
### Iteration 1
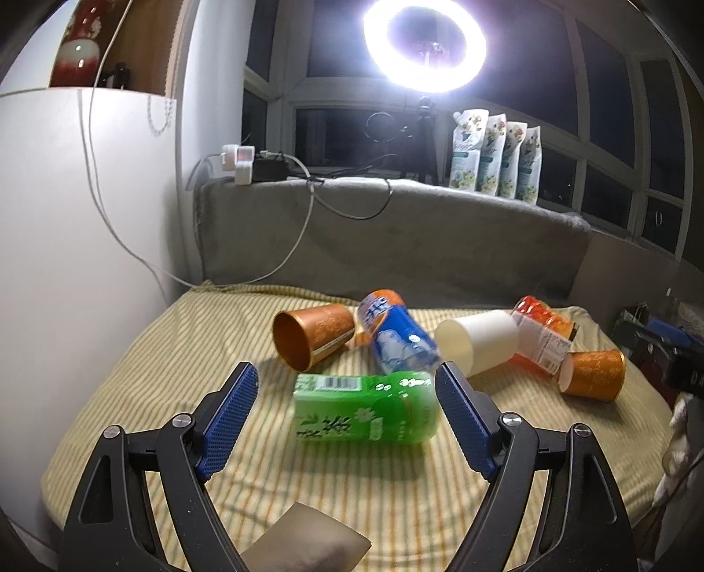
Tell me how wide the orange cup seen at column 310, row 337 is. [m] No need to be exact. My estimate is 0.06 m.

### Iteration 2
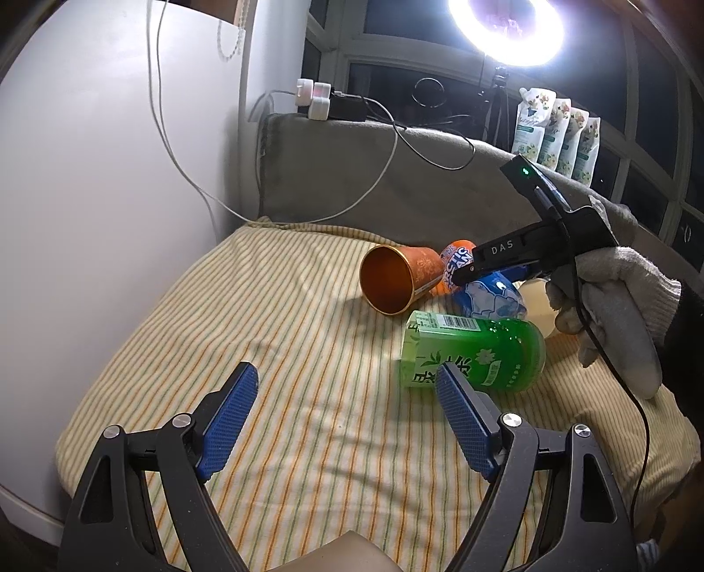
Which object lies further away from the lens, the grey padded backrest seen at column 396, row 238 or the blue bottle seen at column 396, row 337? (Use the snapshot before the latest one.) The grey padded backrest is further.
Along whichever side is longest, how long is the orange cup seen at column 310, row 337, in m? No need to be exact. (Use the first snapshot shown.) Around 0.10 m, longest side.
